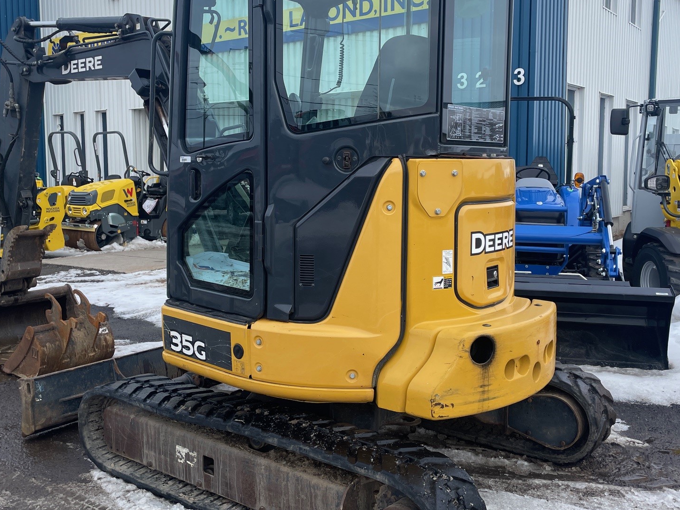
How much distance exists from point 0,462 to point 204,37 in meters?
2.90

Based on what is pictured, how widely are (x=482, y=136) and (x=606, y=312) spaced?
3.07 metres

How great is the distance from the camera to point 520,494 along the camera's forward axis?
3.91 m

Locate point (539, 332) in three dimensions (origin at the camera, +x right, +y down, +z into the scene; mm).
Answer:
(945, 367, 3419)

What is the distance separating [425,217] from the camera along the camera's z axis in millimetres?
3135

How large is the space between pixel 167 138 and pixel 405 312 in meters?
2.12

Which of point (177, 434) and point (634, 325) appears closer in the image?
point (177, 434)

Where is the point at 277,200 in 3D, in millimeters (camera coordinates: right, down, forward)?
(-289, -252, 3319)

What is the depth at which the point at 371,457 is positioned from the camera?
3160 mm

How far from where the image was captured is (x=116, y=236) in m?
14.3

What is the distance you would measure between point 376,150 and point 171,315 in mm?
1507

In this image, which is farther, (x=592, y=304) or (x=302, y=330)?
(x=592, y=304)

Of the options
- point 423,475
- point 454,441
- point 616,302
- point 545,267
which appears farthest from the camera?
point 545,267

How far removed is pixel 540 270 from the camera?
7.91 metres

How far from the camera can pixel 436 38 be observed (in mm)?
3072

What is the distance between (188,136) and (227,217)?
0.49 meters

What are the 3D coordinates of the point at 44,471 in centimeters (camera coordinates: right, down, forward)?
(-177, 129, 430)

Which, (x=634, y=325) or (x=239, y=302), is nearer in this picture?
(x=239, y=302)

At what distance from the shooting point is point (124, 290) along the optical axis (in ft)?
32.3

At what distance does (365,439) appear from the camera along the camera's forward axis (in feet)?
10.8

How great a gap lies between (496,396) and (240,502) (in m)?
1.39

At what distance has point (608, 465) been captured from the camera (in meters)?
4.28

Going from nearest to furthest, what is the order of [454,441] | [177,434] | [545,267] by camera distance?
[177,434]
[454,441]
[545,267]
